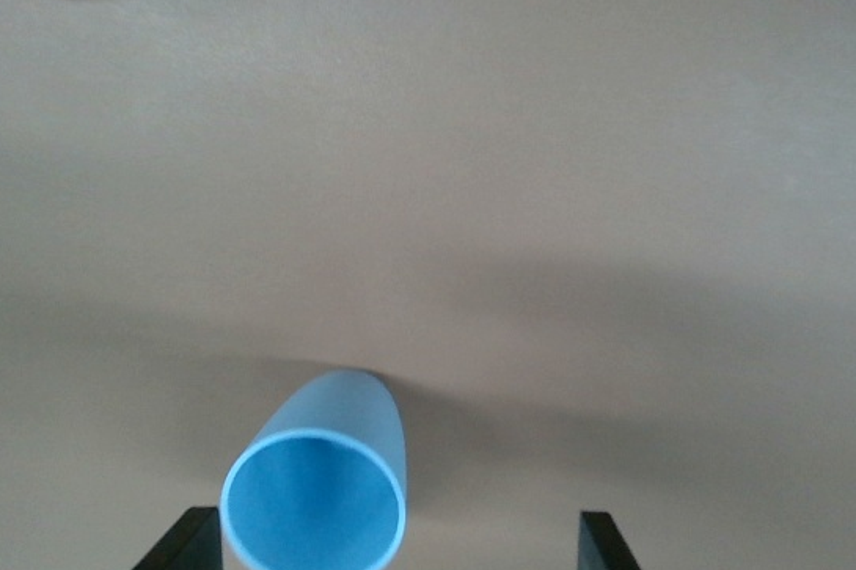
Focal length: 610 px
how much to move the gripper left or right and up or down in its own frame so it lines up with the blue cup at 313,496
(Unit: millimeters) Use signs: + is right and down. (-57, 58)
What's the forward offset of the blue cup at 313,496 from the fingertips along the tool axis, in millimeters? 147
